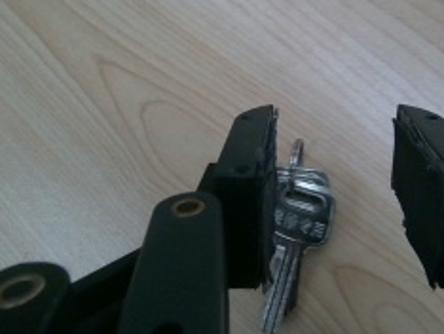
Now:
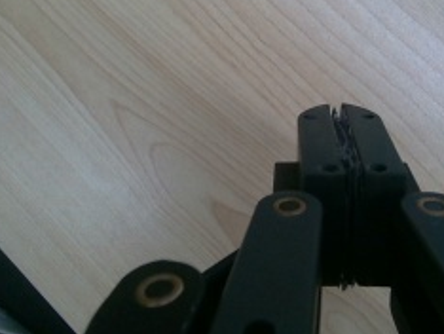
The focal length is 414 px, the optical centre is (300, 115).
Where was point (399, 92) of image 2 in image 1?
[439, 24]
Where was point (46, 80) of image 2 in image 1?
[17, 38]
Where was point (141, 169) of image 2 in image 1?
[128, 135]
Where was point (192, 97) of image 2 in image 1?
[194, 46]
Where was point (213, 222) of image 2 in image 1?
hidden
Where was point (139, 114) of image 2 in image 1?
[128, 69]
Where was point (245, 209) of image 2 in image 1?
hidden
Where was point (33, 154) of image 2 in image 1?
out of view
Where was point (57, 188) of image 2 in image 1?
[19, 166]
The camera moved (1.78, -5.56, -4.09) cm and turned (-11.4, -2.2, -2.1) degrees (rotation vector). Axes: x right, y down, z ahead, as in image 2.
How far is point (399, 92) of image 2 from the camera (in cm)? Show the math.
Match in image 1: (439, 24)
Lens distortion: small
With the camera's turn undone = (439, 24) rotated by (11.4, 2.2, 2.1) degrees = (472, -64)
Disparity in y = -64 - 92 = -156 px
Pixels from centre = -64 - 115 = -179 px
Depth = (focal length * move down - pixels from centre * move ahead) / disparity = (414 * (-5.56) - (-179) * (-4.09)) / (-156) = (-2301.84 - 732.11) / (-156) = -3033.95 / (-156) = 19.4 cm
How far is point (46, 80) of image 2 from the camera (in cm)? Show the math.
Match in image 1: (17, 38)
Lens distortion: small
With the camera's turn undone = (17, 38) rotated by (11.4, 2.2, 2.1) degrees = (28, -59)
Disparity in y = -59 - 80 = -139 px
Pixels from centre = -59 - 115 = -174 px
Depth = (focal length * move down - pixels from centre * move ahead) / disparity = (414 * (-5.56) - (-174) * (-4.09)) / (-139) = (-2301.84 - 711.66) / (-139) = -3013.5 / (-139) = 21.7 cm
